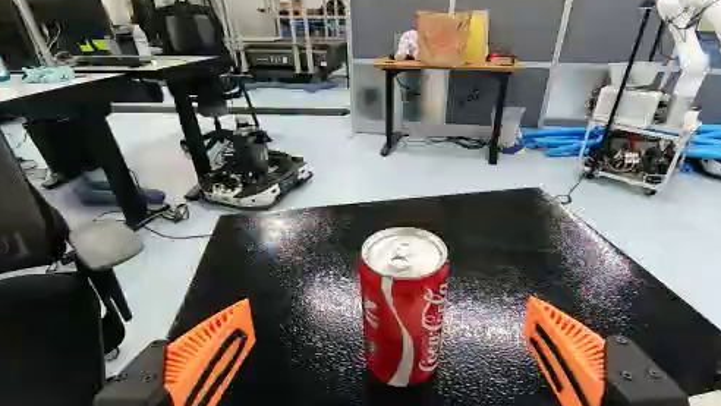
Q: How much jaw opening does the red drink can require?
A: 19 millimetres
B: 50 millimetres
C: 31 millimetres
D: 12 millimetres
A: B
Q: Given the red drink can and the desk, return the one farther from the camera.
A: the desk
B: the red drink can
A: A
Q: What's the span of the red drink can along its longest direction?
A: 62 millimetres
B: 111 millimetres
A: B
